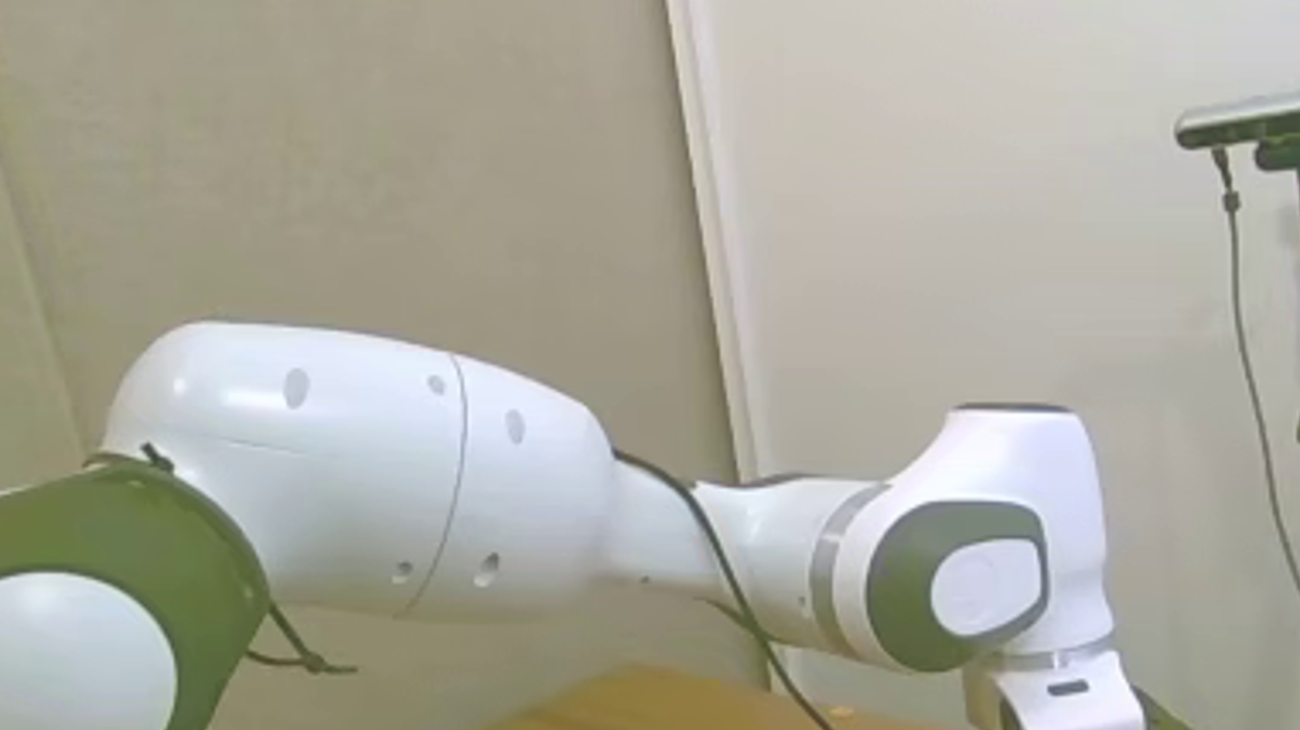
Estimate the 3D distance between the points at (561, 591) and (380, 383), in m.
0.109
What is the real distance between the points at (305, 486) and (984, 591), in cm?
32.1
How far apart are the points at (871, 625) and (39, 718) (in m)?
0.363
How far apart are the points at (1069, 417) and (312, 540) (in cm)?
39.4
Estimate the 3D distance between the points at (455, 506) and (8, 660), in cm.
16.7
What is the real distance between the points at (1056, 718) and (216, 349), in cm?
42.2
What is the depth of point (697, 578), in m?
0.702
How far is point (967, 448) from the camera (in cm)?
68.5
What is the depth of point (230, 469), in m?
0.453
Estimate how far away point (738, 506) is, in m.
0.721
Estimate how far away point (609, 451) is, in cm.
54.8
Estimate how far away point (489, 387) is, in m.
0.514
